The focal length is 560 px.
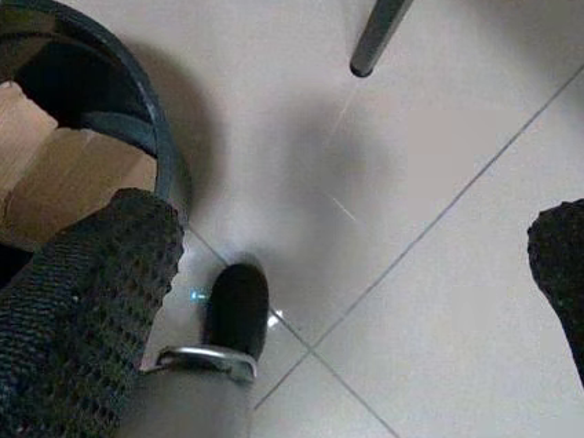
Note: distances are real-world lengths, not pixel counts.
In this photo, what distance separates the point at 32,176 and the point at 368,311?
37.3 centimetres

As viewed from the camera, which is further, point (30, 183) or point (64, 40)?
point (30, 183)

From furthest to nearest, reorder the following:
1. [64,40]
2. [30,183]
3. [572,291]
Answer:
[30,183] → [64,40] → [572,291]

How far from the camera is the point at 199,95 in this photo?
24.91 inches

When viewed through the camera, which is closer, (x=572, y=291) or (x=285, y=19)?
(x=572, y=291)

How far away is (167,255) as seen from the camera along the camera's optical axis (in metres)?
0.100

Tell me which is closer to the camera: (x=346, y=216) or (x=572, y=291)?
(x=572, y=291)

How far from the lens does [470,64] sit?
0.630 m

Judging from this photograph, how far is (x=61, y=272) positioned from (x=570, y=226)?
0.252 feet

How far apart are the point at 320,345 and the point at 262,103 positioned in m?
0.277

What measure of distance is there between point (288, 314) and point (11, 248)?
28.8 cm

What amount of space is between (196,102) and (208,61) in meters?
0.050

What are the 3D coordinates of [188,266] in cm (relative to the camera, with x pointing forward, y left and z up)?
(63.3, 11.4, -5.2)

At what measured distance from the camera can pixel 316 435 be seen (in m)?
0.626

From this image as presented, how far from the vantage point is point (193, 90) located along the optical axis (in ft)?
2.077

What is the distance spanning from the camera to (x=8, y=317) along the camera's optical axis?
0.065m

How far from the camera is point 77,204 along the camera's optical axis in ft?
1.945

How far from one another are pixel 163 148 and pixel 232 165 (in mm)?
233

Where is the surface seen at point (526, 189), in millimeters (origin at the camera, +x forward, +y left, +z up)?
(626, -269, 34)

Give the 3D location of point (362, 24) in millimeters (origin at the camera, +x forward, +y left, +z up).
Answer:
(634, -83, 227)

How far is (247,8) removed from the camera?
2.083 feet

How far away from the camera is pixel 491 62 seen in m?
0.630

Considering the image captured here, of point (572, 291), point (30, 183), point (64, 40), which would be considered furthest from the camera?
point (30, 183)
